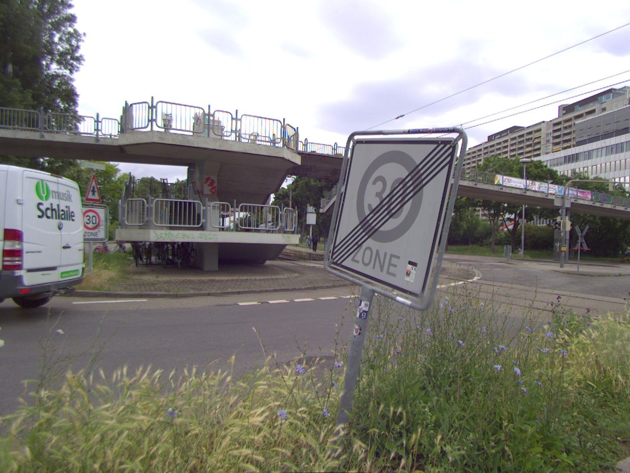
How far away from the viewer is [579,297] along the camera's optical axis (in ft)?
35.6

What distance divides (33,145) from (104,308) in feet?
52.3

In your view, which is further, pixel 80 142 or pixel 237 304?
pixel 80 142

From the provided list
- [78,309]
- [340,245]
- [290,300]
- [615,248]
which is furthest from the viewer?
[615,248]

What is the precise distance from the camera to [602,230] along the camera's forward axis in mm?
53933

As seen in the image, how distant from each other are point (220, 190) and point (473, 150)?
16.7m

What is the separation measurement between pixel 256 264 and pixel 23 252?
11.2 m

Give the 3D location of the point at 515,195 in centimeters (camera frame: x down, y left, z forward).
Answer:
(-344, -1738, 3301)

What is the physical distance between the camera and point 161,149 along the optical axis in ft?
42.8

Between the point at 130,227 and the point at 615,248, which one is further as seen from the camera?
the point at 615,248

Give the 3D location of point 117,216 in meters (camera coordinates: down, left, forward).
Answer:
(-0.58, 6.14, 12.32)

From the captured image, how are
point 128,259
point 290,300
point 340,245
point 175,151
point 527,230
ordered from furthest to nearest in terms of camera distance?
point 527,230, point 128,259, point 175,151, point 290,300, point 340,245

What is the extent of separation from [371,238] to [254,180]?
47.7ft

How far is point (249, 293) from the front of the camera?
33.3ft

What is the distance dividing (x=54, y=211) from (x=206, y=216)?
631 cm

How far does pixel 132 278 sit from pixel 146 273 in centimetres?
132

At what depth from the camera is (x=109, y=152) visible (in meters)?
20.2

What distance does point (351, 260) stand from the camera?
2424 millimetres

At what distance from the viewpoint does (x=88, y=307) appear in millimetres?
7418

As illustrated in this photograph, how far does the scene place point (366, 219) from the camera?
2.36 metres

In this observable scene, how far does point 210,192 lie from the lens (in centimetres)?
1514

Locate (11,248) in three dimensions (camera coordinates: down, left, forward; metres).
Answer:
(0.17, 4.39, 5.78)
